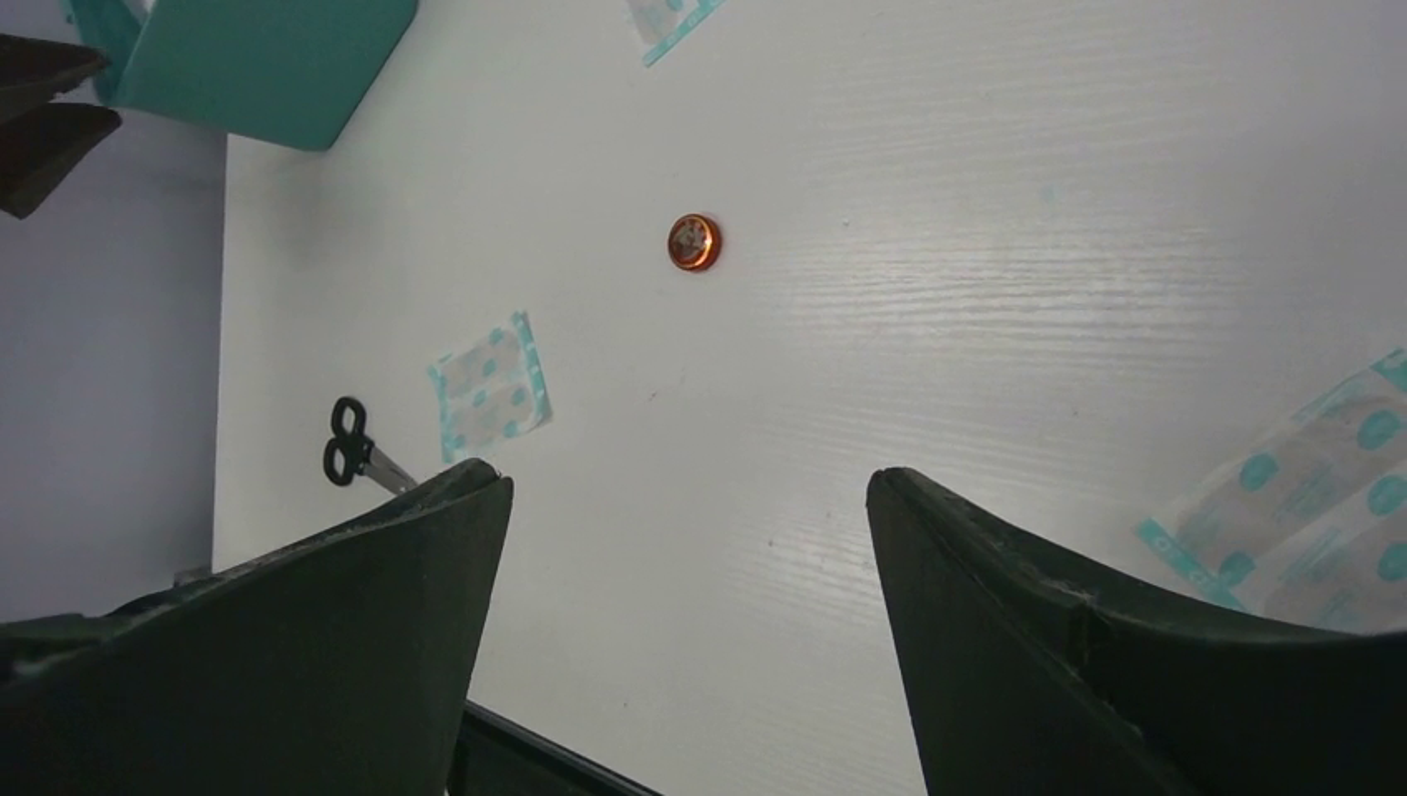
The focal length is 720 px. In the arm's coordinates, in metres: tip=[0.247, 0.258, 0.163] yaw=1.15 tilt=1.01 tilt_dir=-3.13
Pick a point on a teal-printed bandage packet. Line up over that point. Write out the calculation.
Teal-printed bandage packet: pixel (490, 388)
Spot straight below the gripper: (912, 443)
Offset right in the picture ≈ -0.242 m
Offset up in the picture ≈ 0.022 m
Picture right, in the arm's axes = (cos(yaw), sin(yaw)) = (cos(1.15), sin(1.15)) = (0.408, 0.913)
Picture up, in the arm's axes = (-sin(yaw), cos(yaw)) = (-0.913, 0.408)
Move = offset right × picture right + offset up × picture up = -0.242 × (0.408, 0.913) + 0.022 × (-0.913, 0.408) = (-0.119, -0.212) m
Goal = tip + move = (0.247, 0.258) + (-0.119, -0.212) = (0.128, 0.046) m
Length of the move = √((-0.119)² + (-0.212)²) = 0.243 m
Lined up to begin with (within 0.02 m)? 0.243 ≥ 0.02, so no
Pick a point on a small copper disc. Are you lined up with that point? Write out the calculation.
Small copper disc: pixel (696, 239)
Spot straight below the gripper: (912, 443)
Offset right in the picture ≈ -0.096 m
Offset up in the picture ≈ 0.090 m
Picture right, in the arm's axes = (cos(yaw), sin(yaw)) = (cos(1.15), sin(1.15)) = (0.408, 0.913)
Picture up, in the arm's axes = (-sin(yaw), cos(yaw)) = (-0.913, 0.408)
Move = offset right × picture right + offset up × picture up = -0.096 × (0.408, 0.913) + 0.090 × (-0.913, 0.408) = (-0.121, -0.051) m
Goal = tip + move = (0.247, 0.258) + (-0.121, -0.051) = (0.126, 0.207) m
Length of the move = √((-0.121)² + (-0.051)²) = 0.131 m
Lined up (within 0.02 m)? 0.131 ≥ 0.02, so no
